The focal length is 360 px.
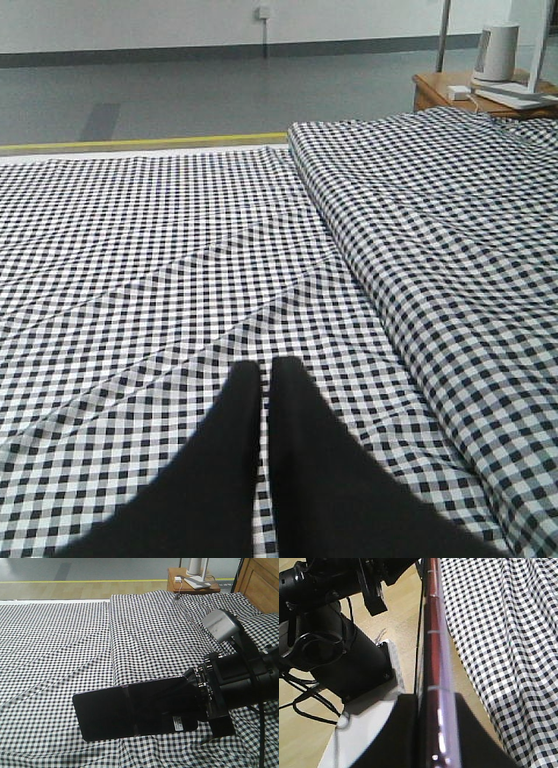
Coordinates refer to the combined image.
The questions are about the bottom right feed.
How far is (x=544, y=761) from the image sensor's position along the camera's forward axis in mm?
650

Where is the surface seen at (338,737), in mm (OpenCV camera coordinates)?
(-126, 117, 596)

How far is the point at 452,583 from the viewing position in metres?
1.012

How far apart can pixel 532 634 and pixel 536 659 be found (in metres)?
0.069

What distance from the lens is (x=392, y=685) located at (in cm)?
55.0

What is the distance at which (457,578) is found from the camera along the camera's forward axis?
1.017m

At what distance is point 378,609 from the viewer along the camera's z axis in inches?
15.60

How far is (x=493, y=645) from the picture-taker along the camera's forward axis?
838mm

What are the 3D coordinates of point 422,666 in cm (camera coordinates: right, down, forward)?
(0.1, 0.1, 11.5)

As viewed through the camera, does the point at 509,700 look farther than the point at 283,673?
Yes

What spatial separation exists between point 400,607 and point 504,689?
3.929 ft

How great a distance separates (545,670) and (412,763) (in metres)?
0.701

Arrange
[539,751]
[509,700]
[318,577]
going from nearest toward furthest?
1. [318,577]
2. [539,751]
3. [509,700]

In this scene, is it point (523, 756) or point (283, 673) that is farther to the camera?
point (523, 756)

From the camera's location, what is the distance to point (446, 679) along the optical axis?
106 mm

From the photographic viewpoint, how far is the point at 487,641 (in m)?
0.853

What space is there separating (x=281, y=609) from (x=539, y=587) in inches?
23.93

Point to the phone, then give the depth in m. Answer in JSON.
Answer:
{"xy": [431, 626], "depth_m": 0.124}
